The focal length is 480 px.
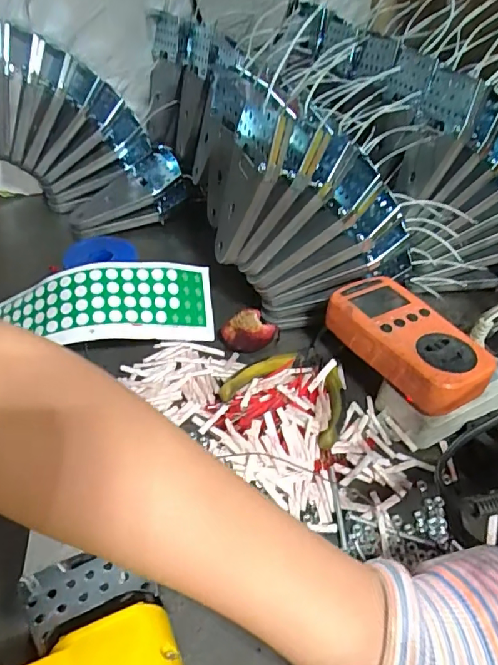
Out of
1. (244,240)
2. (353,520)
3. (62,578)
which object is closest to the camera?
(62,578)

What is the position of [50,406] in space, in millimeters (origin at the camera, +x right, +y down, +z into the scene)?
(-75, 28, 183)

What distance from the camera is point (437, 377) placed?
1.080 ft

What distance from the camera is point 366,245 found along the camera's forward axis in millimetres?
408

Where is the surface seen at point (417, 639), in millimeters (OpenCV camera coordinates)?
(65, 119, 187)

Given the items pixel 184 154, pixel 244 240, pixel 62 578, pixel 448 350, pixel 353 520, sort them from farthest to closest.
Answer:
pixel 184 154 → pixel 244 240 → pixel 448 350 → pixel 353 520 → pixel 62 578

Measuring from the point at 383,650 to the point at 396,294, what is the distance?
0.28 meters

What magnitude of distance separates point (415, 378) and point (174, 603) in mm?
214

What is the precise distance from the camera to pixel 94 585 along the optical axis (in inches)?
10.19

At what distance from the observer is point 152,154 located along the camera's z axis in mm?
606

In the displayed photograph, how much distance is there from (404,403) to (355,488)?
76 millimetres

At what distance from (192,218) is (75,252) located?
182mm

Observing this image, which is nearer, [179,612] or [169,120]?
[179,612]

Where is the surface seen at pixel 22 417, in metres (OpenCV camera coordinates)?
(-0.085, 0.032, 0.181)

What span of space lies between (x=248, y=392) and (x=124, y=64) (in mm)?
462

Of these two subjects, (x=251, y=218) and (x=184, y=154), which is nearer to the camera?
(x=251, y=218)

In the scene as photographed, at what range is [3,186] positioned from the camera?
59.6cm

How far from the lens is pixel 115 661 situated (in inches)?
8.39

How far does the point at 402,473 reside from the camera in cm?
34.7

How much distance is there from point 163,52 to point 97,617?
0.59 metres

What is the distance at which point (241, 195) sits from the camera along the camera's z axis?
1.277 ft

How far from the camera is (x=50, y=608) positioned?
24.8cm

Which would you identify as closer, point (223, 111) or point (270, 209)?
point (270, 209)
